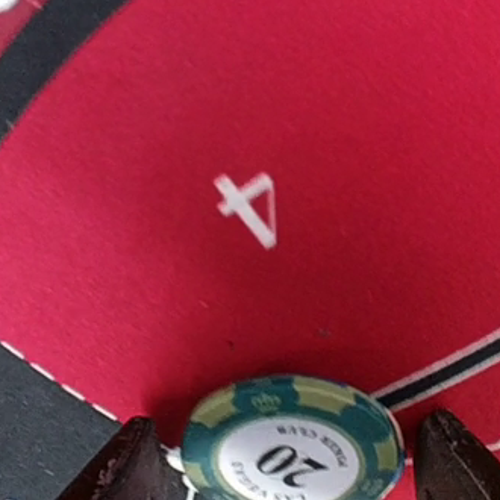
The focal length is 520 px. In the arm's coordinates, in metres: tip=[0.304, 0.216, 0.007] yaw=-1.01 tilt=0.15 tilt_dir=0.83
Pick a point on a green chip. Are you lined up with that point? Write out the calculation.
Green chip: at (282, 450)
Spot straight below the gripper: (290, 438)
Gap right in the image ≈ -0.001 m
Gap up in the image ≈ 0.006 m (as if seen from straight overhead; perspective puts the point's pixel below the landing spot)
Image right, in the arm's axes = (cos(yaw), sin(yaw)) = (cos(-1.01), sin(-1.01)) = (0.532, -0.847)
Image up, in the arm's axes = (-sin(yaw), cos(yaw)) = (0.847, 0.532)
Move = gap right × image right + gap up × image up = -0.001 × (0.532, -0.847) + 0.006 × (0.847, 0.532) = (0.005, 0.004) m
New position = tip + move = (0.304, 0.216) + (0.005, 0.004) = (0.309, 0.220) m
Distance to move = √(0.005² + 0.004²) = 0.006 m
Lined up (within 0.02 m)? 0.006 < 0.02, so yes
